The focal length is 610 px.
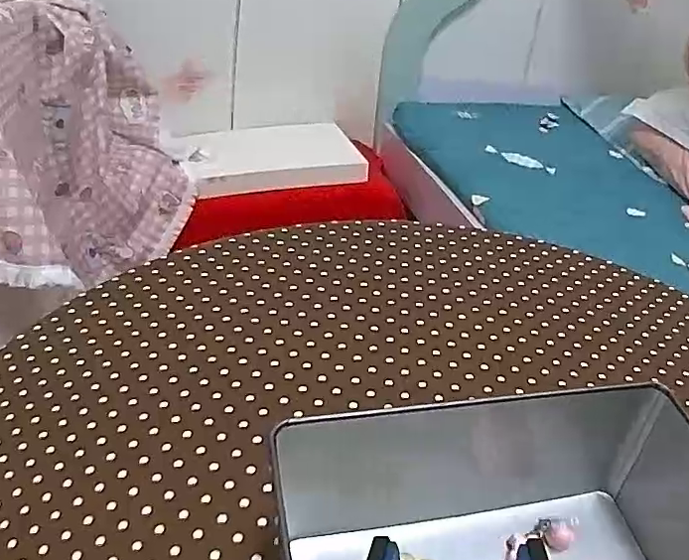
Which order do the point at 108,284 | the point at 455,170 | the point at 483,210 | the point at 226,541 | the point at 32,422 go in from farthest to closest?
1. the point at 455,170
2. the point at 483,210
3. the point at 108,284
4. the point at 32,422
5. the point at 226,541

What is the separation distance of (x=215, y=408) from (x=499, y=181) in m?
1.033

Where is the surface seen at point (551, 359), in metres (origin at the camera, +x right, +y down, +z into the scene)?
(0.110, 0.041, 0.310)

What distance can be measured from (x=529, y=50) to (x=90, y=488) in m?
1.616

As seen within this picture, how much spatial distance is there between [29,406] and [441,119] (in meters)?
1.337

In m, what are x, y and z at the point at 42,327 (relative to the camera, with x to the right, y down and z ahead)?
(-0.176, 0.019, 0.323)

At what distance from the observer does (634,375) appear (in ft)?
0.991

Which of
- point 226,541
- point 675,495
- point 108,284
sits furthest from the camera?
point 108,284

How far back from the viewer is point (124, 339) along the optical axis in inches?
12.43

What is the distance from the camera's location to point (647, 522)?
7.97 inches

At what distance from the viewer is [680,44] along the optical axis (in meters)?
1.599

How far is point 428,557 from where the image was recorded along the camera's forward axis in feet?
0.678

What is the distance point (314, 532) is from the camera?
209 mm

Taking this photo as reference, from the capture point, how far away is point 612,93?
1664 millimetres

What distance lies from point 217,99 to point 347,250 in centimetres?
117.6

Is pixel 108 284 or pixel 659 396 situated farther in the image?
pixel 108 284

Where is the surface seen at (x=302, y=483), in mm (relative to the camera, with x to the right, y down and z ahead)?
(-15, 65, 191)

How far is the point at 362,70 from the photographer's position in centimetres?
149.7

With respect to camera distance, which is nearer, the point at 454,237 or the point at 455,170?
the point at 454,237

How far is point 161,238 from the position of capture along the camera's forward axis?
3.944 feet

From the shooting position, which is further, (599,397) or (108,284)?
(108,284)

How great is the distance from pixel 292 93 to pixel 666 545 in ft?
4.723

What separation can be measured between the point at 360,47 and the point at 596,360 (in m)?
1.317
